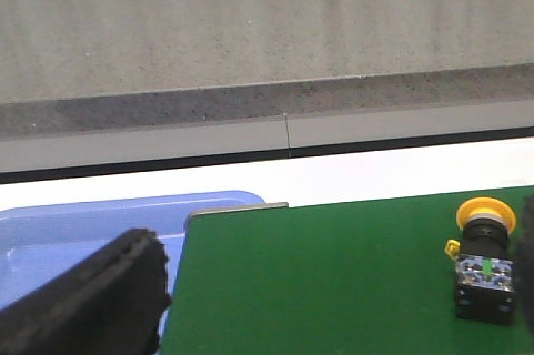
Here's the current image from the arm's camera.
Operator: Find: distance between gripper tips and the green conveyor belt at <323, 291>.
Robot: 9.8 in
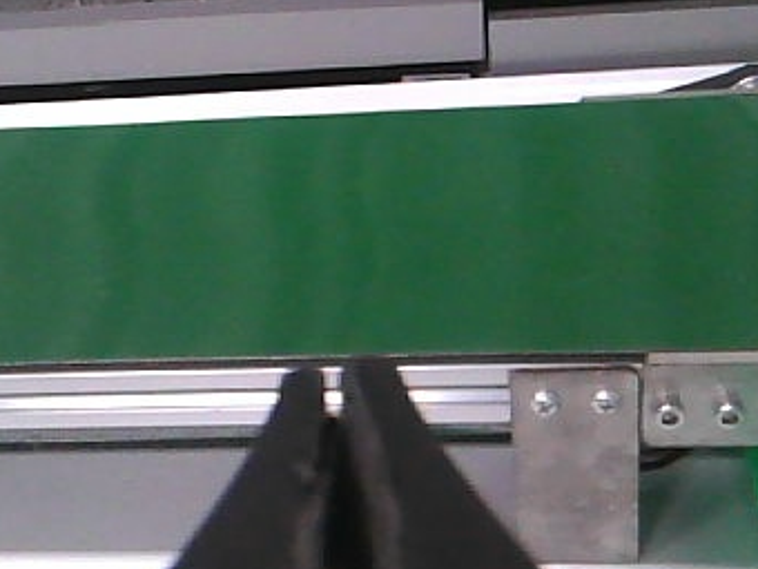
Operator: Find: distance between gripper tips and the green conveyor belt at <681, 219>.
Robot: 9.8 in
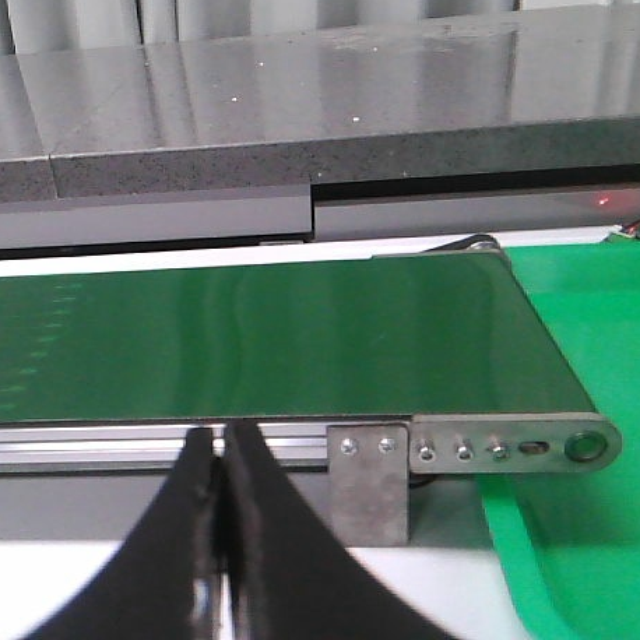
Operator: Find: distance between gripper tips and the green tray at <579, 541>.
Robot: 10.0 in
